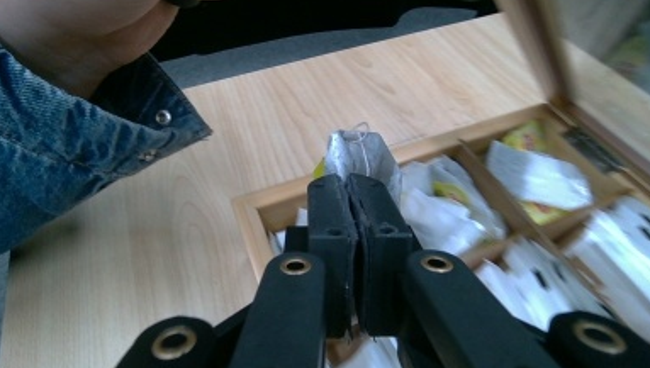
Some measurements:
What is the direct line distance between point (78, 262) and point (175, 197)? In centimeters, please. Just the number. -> 8
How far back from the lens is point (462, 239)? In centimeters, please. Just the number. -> 20
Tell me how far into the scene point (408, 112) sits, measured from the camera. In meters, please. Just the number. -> 0.36
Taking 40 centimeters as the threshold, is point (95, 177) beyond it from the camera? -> No.
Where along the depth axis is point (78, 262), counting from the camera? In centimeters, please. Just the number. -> 26
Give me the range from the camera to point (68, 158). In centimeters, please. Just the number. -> 17
